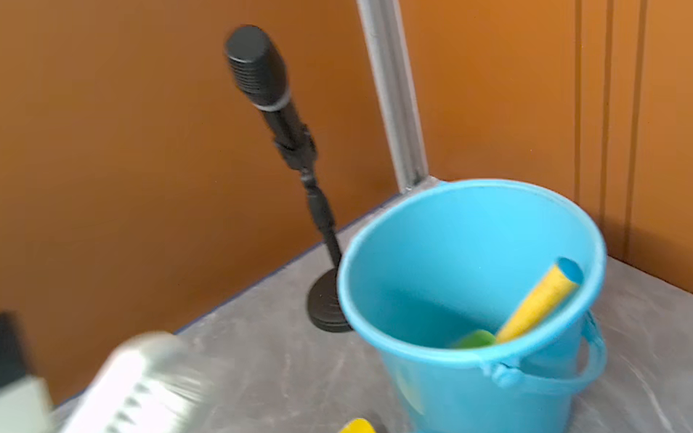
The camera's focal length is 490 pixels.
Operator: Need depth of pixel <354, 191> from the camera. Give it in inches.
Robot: 33.5 inches.
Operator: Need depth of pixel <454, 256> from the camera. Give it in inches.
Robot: 18.9 inches.
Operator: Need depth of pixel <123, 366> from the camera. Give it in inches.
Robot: 6.7 inches.
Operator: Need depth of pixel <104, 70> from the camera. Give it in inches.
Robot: 24.5 inches.
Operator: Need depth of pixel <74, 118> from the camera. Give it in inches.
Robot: 24.5 inches.
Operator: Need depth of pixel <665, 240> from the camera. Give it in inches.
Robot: 20.2 inches.
